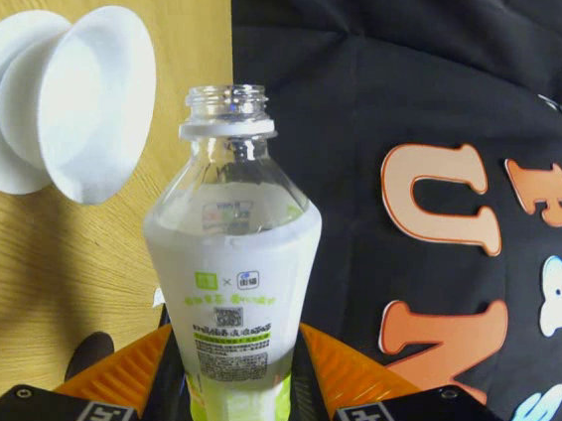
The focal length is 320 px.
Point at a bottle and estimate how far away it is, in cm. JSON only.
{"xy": [234, 219], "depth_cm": 8.2}
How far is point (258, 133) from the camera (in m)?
0.088
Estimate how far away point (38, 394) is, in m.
0.060
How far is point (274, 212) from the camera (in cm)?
8.6
